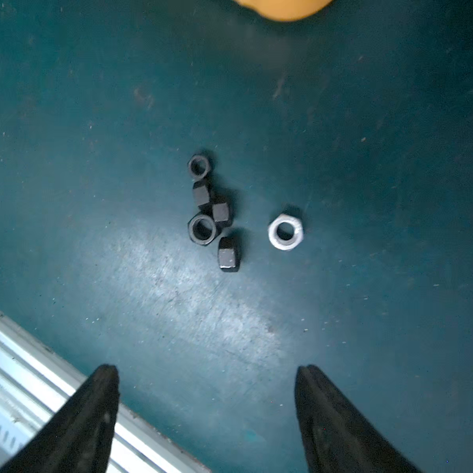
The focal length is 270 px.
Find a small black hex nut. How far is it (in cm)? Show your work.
Position in the image: (228, 257)
Edge pixels: (228, 237), (228, 271)
Span in the image = 271 − 237 = 34 px
Physical span ≈ 2.5 cm
Distance from the camera = focal length × physical span ÷ span in the image = 270 × 2.5 ÷ 34 = 19.9 cm
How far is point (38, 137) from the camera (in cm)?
25.7
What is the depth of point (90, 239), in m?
0.254
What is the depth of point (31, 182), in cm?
26.5
